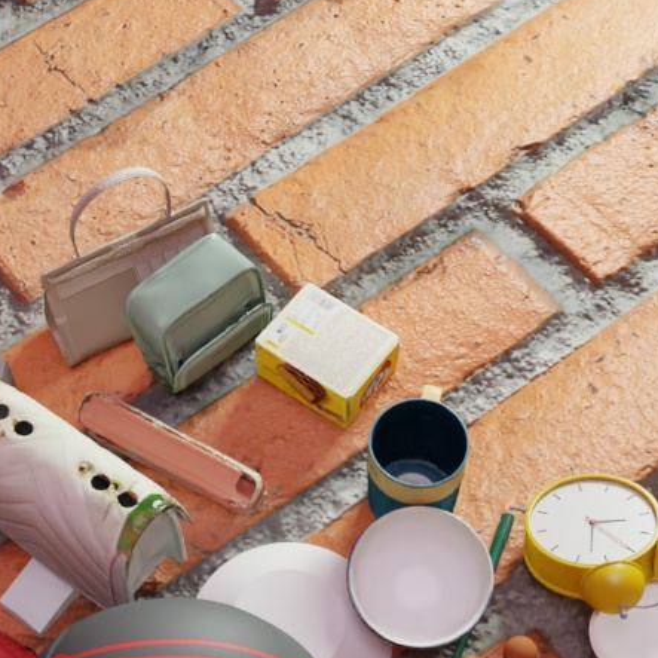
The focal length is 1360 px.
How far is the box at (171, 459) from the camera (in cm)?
123.5
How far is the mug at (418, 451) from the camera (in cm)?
116.5
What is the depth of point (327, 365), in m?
1.216
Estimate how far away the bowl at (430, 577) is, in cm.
113.0
